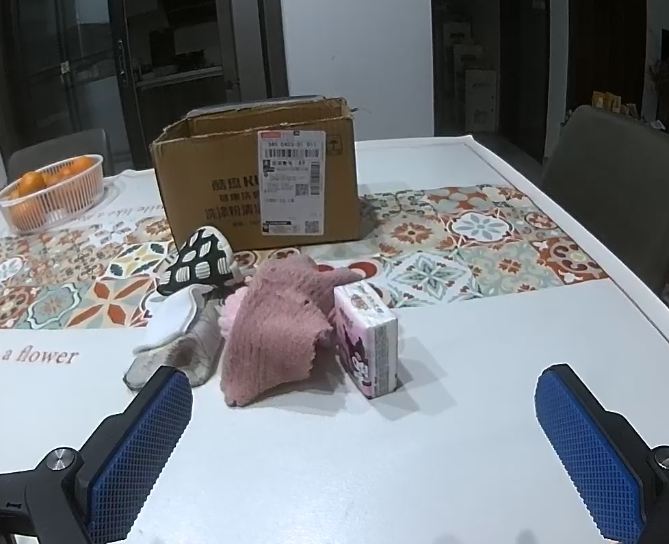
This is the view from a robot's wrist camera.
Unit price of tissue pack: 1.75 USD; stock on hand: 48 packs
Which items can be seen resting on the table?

The table holds a cardboard box, a basket of orange fruit, a pink cloth, a small pack with a cartoon design, a black-and-white patterned item and a grey-and-white item.

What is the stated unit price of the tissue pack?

1.75 USD

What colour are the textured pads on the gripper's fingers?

The textured pads are blue.

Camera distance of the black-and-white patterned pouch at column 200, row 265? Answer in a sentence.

The distance from the camera to the black-and-white patterned pouch at column 200, row 265 is 0.407 m.

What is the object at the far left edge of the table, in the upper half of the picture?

It is a plastic basket holding round fruit.

